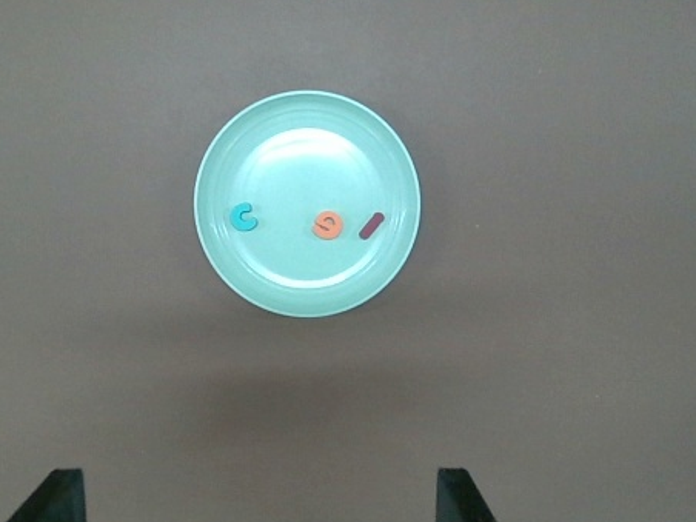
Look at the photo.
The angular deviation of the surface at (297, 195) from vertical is 89 deg.
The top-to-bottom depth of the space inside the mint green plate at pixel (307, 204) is 0.019 m.
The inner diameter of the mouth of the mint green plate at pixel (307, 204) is 0.186 m.
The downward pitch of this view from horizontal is 81 deg.
